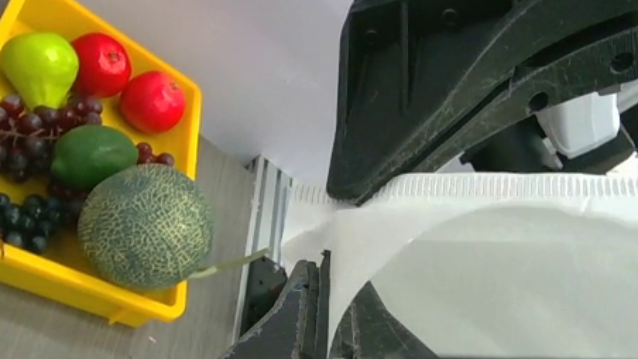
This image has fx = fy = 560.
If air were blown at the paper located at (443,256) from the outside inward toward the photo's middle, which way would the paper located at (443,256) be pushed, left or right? left
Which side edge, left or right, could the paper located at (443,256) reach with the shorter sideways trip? right
